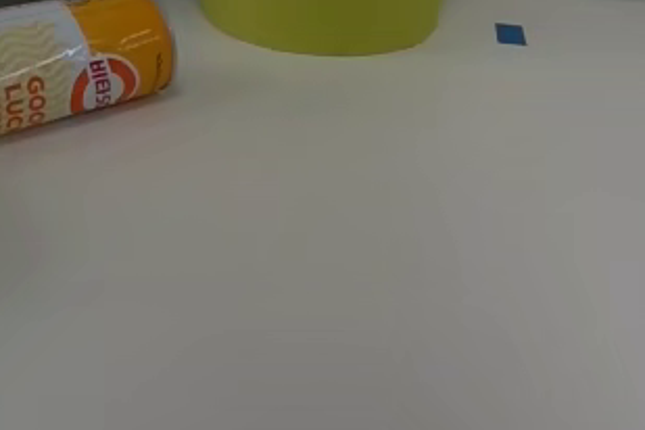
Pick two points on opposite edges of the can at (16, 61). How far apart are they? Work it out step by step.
Actual size ≈ 5.1 cm
Edge pixels: (4, 11), (33, 126)
Size in the image = sqrt((33 - 4)^2 + (126 - 11)^2) = 119 px
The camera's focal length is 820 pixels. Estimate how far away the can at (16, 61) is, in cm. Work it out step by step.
Depth = focal length * actual size / size in the image = 820 * 5.1 / 119 = 35.1 cm
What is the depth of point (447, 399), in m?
0.26
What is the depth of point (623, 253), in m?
0.34
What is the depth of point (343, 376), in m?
0.27
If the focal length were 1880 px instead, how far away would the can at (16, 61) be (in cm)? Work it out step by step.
Depth = focal length * actual size / size in the image = 1880 * 5.1 / 119 = 80.6 cm
